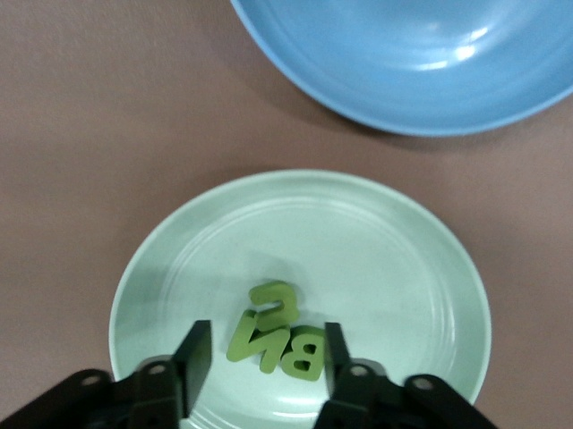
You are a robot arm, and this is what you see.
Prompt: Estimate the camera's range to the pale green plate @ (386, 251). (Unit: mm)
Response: approx. 183 millimetres

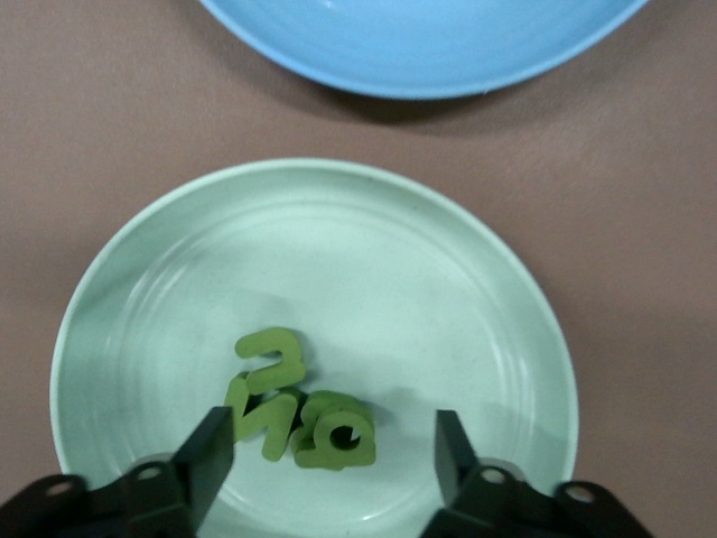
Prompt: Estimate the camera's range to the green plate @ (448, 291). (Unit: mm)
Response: approx. 166 millimetres

